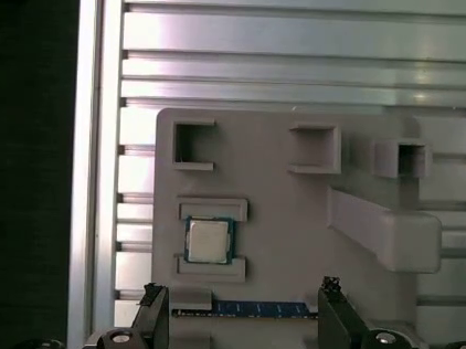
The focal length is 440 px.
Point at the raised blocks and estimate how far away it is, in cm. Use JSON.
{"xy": [212, 210], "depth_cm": 34.7}
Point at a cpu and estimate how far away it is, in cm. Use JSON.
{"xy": [208, 241], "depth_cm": 34.2}
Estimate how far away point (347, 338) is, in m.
0.110
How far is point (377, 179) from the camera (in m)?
0.360
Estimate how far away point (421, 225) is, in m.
0.219
